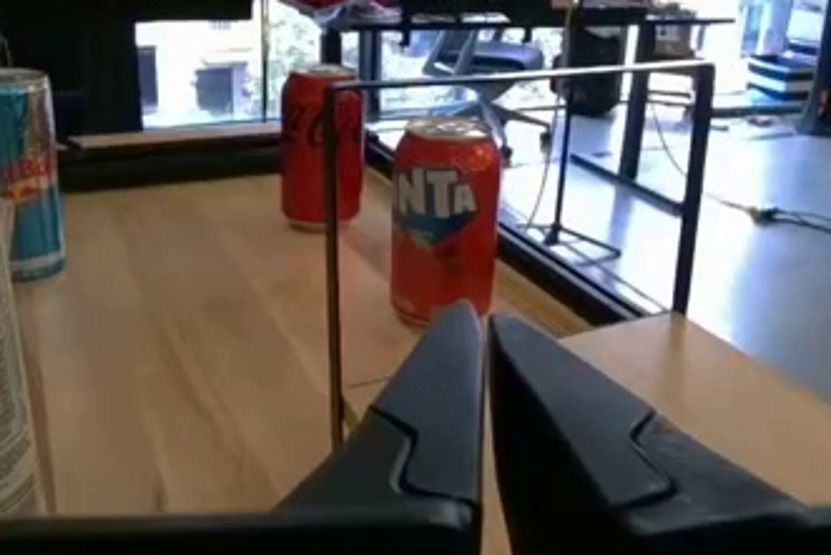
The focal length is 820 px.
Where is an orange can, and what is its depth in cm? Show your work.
Location: (448, 222)
Edge pixels: (393, 223), (496, 226)
Apparent size = √((496 − 393)² + (226 − 223)²) = 103 px
Physical size ≈ 6.2 cm
Depth = focal length × physical size / apparent size = 820 × 6.2 / 103 = 49.4 cm
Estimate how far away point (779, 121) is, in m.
4.798
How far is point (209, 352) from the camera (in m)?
0.470
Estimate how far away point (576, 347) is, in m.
0.404
